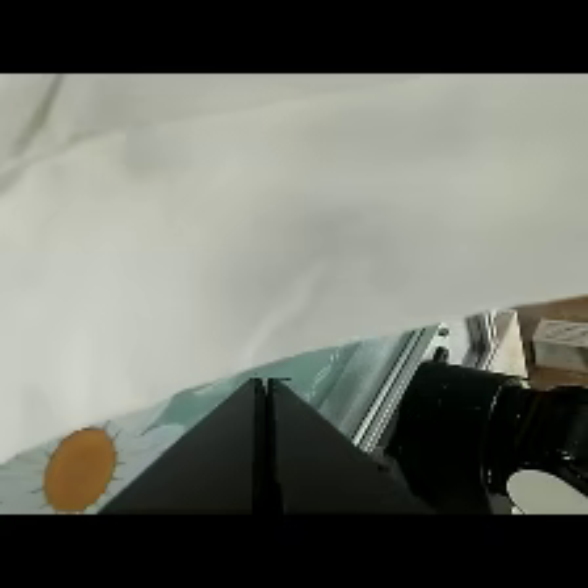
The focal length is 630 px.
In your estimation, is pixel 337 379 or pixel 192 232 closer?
pixel 192 232

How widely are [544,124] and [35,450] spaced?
0.35m

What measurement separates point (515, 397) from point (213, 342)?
252 millimetres

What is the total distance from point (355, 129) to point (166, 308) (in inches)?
5.80

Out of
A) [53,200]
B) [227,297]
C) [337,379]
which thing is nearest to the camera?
[53,200]

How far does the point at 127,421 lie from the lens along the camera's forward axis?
304 mm

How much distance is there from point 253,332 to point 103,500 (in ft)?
0.40

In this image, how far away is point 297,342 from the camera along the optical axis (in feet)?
1.26

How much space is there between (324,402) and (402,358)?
0.372 ft

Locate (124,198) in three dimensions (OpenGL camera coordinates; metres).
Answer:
(-0.067, 0.048, -0.283)

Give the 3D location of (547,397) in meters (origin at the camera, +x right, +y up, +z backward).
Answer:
(0.196, -0.067, -0.451)

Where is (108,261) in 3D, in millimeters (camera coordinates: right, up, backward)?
(-74, 19, -282)

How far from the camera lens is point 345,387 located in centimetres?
46.6

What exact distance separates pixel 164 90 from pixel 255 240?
0.09 m

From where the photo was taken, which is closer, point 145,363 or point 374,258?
point 145,363

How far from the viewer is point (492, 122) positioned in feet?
1.26

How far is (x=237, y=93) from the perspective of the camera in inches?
12.42

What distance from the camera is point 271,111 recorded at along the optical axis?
1.086 ft

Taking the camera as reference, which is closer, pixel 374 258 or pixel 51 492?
pixel 51 492

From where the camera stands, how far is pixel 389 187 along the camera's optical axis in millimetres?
374

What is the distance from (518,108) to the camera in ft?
1.28

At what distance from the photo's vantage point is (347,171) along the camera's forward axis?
1.185 feet

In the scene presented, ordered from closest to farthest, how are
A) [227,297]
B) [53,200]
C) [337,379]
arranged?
[53,200] < [227,297] < [337,379]
